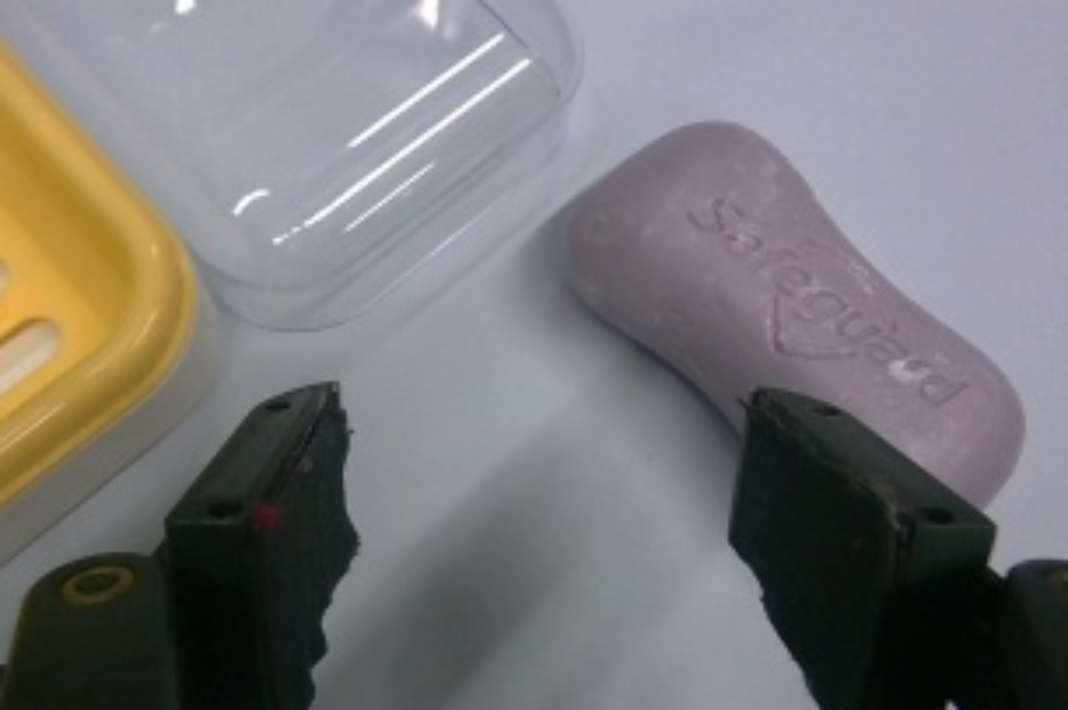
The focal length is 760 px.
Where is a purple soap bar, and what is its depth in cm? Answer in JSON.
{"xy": [716, 264], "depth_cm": 13.6}
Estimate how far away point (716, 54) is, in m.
0.186
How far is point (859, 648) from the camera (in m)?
0.075
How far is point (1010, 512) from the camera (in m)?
0.161
